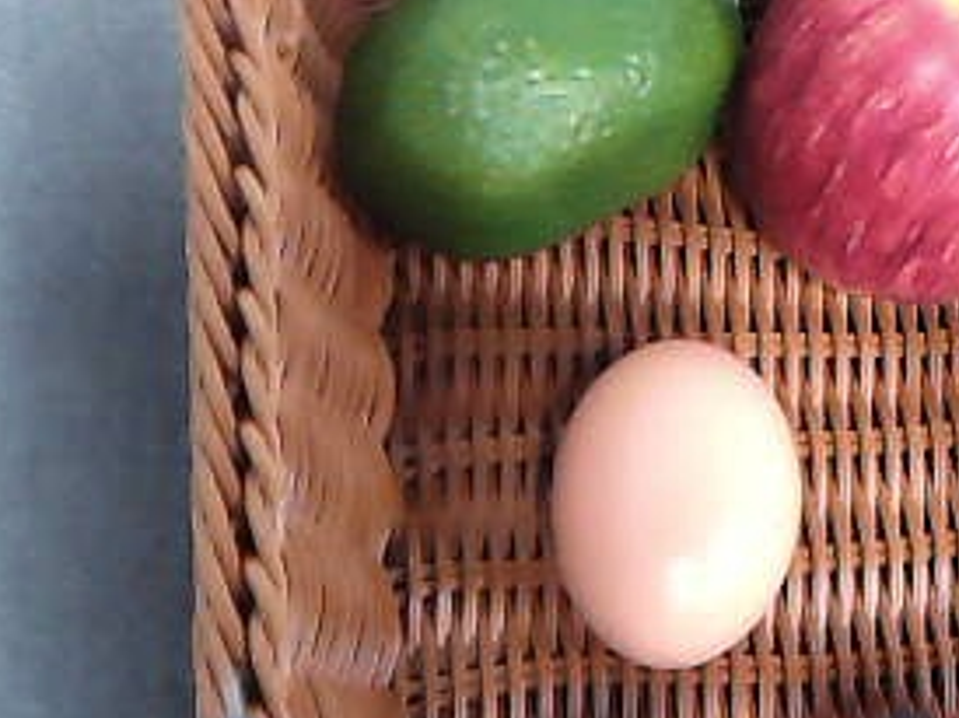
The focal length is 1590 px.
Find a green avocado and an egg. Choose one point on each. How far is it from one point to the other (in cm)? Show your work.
Green avocado: at (540, 82), depth ≈ 27.0 cm
Egg: at (677, 499), depth ≈ 26.7 cm
Gap across the image ≈ 7.4 cm
Depth gap = 27.0 − 26.7 = 0.3 cm
Total distance = √(gap across the image² + depth gap²) = √(7.4² + 0.3²) = 7.4 cm
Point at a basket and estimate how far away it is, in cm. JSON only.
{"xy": [299, 460], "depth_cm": 24.7}
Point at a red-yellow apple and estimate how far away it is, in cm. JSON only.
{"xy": [943, 89], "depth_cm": 27.0}
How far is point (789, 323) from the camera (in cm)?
32.7
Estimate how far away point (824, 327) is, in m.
0.33
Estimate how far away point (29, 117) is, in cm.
31.8
